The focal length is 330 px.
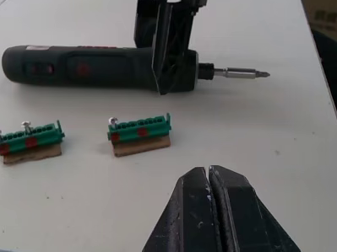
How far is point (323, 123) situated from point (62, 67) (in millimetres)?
230

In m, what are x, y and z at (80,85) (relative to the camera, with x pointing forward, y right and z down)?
(0.314, -0.081, -0.037)

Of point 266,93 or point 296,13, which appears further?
point 296,13

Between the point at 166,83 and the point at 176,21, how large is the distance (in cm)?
5.0

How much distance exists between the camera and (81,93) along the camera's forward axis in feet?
1.007

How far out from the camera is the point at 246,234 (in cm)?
6.3

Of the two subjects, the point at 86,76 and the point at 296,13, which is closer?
the point at 86,76

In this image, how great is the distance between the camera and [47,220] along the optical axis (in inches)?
8.27

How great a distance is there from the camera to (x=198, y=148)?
25.9cm

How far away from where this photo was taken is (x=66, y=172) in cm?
23.9

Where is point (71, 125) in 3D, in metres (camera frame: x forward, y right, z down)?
(0.275, -0.080, 0.000)

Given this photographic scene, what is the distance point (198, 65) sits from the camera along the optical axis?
292 millimetres

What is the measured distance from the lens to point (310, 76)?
1.112 ft

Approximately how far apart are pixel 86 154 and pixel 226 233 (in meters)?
0.201

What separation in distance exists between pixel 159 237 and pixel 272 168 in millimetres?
197

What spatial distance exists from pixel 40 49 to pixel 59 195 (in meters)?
0.136

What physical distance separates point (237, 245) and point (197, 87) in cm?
26.2

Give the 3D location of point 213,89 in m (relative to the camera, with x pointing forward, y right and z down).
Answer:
(0.315, 0.042, -0.034)

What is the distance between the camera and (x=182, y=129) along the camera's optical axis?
0.897 ft

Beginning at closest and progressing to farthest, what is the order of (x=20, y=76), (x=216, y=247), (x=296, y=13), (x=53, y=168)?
1. (x=216, y=247)
2. (x=53, y=168)
3. (x=20, y=76)
4. (x=296, y=13)

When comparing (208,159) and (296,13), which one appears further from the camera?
(296,13)

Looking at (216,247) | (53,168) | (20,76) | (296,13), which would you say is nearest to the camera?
(216,247)

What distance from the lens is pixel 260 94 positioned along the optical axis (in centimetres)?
31.2
